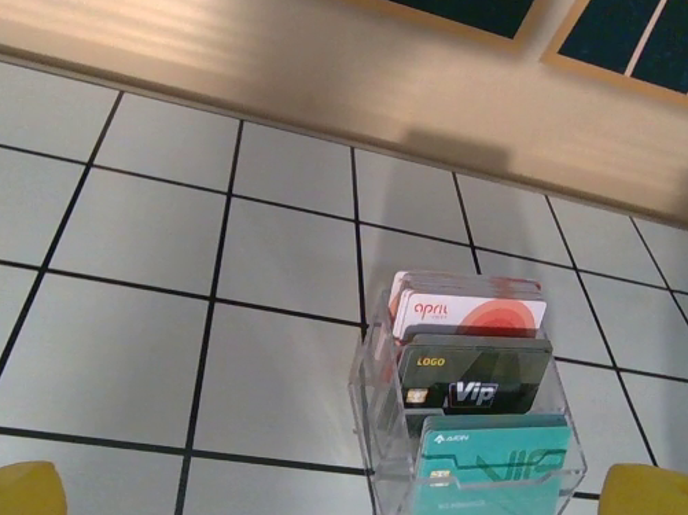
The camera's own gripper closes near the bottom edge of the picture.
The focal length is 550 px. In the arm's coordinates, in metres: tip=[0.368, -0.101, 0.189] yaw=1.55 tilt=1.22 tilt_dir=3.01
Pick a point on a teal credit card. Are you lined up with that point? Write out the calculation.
Teal credit card: pixel (488, 467)
Going straight down, the gripper lands: below the picture
Offset right in the picture ≈ 0.129 m
Offset up in the picture ≈ 0.083 m
Picture right, in the arm's axes = (cos(yaw), sin(yaw)) = (cos(1.55), sin(1.55)) = (0.021, 1.000)
Picture up, in the arm's axes = (-sin(yaw), cos(yaw)) = (-1.000, 0.021)
Move = offset right × picture right + offset up × picture up = 0.129 × (0.021, 1.000) + 0.083 × (-1.000, 0.021) = (-0.080, 0.131) m
New position = tip + move = (0.368, -0.101) + (-0.080, 0.131) = (0.288, 0.030) m
Length of the move = √((-0.080)² + 0.131²) = 0.153 m
Lined up (within 0.02 m)? 0.153 ≥ 0.02, so no
